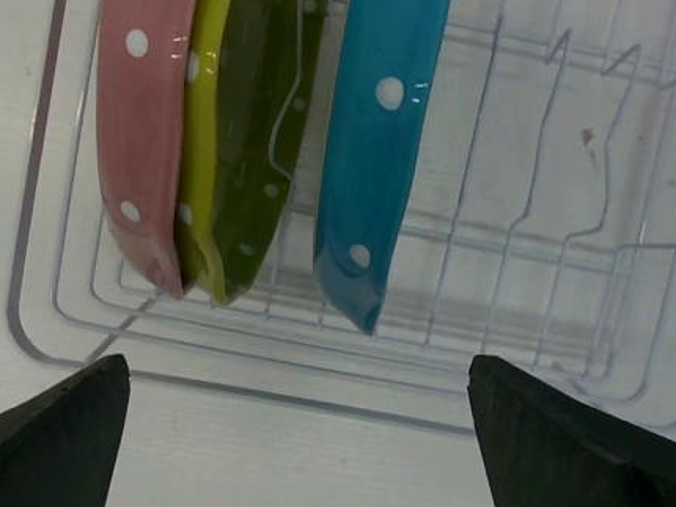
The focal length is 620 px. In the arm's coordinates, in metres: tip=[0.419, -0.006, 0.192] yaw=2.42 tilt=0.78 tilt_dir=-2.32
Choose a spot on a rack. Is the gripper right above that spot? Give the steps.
Rack: at (268, 393)
Where the gripper would land: (290, 294)
Gap right in the picture ≈ -0.014 m
Gap up in the picture ≈ -0.057 m
Picture right, in the arm's axes = (cos(yaw), sin(yaw)) = (cos(2.42), sin(2.42)) = (-0.751, 0.661)
Picture up, in the arm's axes = (-sin(yaw), cos(yaw)) = (-0.661, -0.751)
Move = gap right · picture right + gap up · picture up = -0.014 · (-0.751, 0.661) + (-0.057) · (-0.661, -0.751) = (0.048, 0.034) m
New position = tip + move = (0.419, -0.006) + (0.048, 0.034) = (0.467, 0.028) m
Distance to move = √(0.048² + 0.034²) = 0.059 m
Lined up (within 0.02 m)? 0.059 ≥ 0.02, so no
